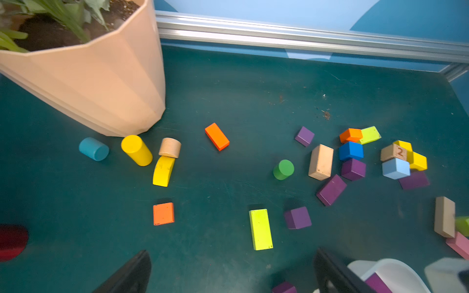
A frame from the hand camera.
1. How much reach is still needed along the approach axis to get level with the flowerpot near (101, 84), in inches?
Approximately 5.4 in.
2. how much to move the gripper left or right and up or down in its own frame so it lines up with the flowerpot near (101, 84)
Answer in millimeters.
It's 146 mm left and 75 mm up in the gripper's frame.
